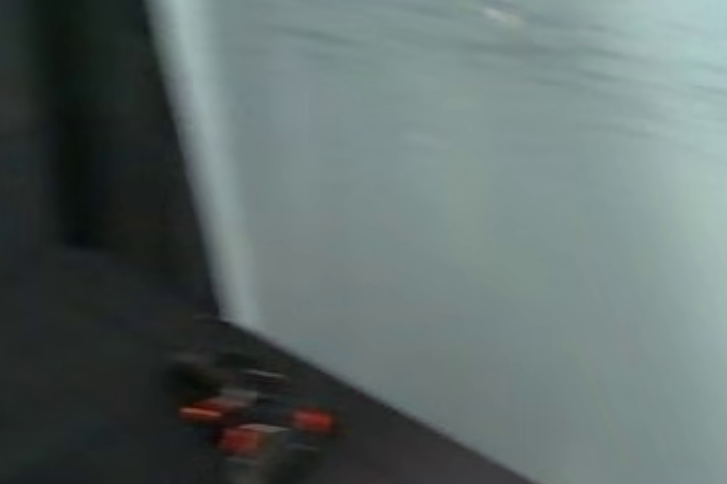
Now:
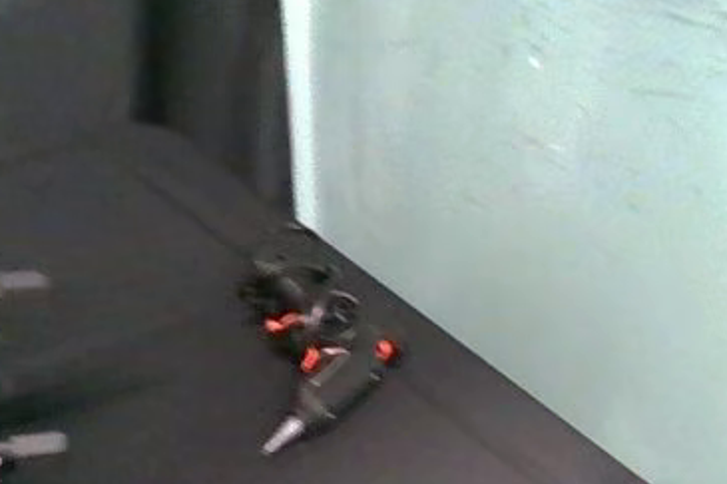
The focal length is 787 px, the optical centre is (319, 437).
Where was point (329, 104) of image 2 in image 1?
[248, 207]
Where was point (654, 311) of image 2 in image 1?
[579, 351]
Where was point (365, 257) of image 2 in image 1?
[304, 345]
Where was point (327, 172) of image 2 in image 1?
[256, 270]
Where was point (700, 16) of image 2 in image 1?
[563, 78]
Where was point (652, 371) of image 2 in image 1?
[589, 409]
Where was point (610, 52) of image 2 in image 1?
[492, 121]
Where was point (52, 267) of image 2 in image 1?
out of view
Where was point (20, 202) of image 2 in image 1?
out of view
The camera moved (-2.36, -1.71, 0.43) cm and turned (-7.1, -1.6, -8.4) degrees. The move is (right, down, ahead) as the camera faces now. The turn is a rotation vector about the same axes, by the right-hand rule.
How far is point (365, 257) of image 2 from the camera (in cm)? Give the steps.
In image 1: (304, 345)
Lens distortion: small
Without the rotation = (304, 345) rotated by (7.1, 1.6, 8.4) degrees = (347, 245)
Parallax in x = 347 − 365 = -18 px
Pixels from centre = 347 − 319 = 28 px
Depth = (focal length × move right − pixels from centre × move ahead) ÷ parallax = (787 × (-2.36) − 28 × 0.43) ÷ (-18) = (-1857.32 − 12.04) ÷ (-18) = -1869.36 ÷ (-18) = 103.9 cm
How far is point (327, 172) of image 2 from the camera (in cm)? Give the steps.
In image 1: (256, 270)
Lens distortion: small
Without the rotation = (256, 270) rotated by (7.1, 1.6, 8.4) degrees = (309, 159)
Parallax in x = 309 − 327 = -18 px
Pixels from centre = 309 − 319 = -10 px
Depth = (focal length × move right − pixels from centre × move ahead) ÷ parallax = (787 × (-2.36) − (-10) × 0.43) ÷ (-18) = (-1857.32 − (-4.3)) ÷ (-18) = -1853.02 ÷ (-18) = 102.9 cm
